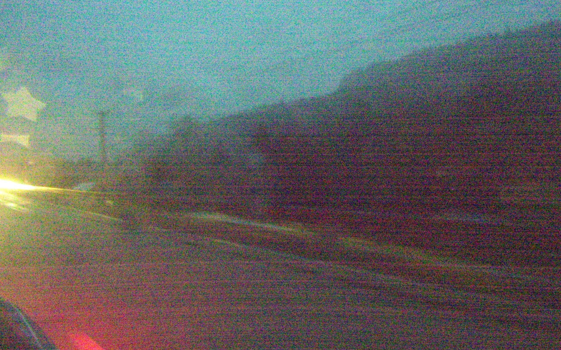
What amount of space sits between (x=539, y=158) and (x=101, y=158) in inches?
1058

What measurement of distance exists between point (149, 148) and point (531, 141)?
3923 centimetres

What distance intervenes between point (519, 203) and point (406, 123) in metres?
7.62

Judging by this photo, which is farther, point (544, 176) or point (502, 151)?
point (502, 151)

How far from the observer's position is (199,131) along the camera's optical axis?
71.9 meters

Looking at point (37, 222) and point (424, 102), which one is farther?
point (424, 102)

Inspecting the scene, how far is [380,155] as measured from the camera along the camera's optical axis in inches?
813

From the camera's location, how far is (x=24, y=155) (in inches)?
2165

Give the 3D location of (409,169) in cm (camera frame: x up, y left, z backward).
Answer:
(28, -718, -1754)

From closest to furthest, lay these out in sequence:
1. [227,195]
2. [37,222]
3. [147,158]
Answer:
[37,222], [227,195], [147,158]

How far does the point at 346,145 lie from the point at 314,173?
446 centimetres

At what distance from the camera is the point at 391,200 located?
55.3ft

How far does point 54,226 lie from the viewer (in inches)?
358

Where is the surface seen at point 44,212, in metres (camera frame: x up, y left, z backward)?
(-1.52, 9.73, -12.80)

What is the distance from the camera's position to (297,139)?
944 inches

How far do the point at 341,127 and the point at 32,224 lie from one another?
18.7 metres

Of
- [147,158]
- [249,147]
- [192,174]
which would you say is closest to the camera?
[192,174]

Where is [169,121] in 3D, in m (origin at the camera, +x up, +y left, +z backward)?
(11.74, 25.09, -70.03)

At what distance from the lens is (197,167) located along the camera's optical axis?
1235 inches

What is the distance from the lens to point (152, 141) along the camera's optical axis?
41810 millimetres

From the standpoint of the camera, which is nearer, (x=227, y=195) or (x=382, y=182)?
(x=382, y=182)

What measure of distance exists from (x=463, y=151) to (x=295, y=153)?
438 inches

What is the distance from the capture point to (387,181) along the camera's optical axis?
17.8 metres
